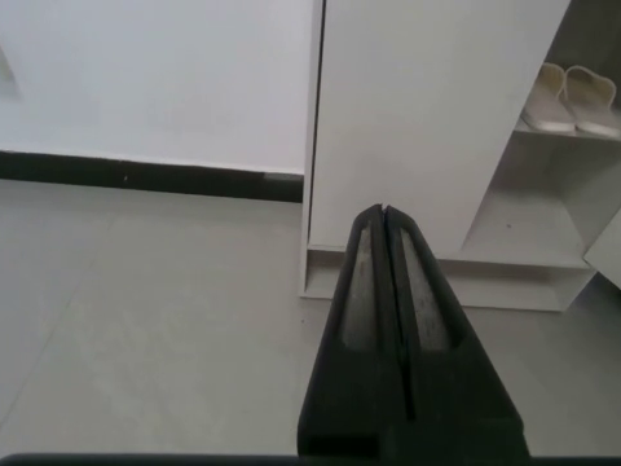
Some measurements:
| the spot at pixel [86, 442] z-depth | 58 cm |
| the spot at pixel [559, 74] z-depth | 60 cm |
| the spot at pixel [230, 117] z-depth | 80 cm |
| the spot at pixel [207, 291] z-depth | 75 cm |
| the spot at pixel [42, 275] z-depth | 77 cm |
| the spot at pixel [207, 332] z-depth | 70 cm |
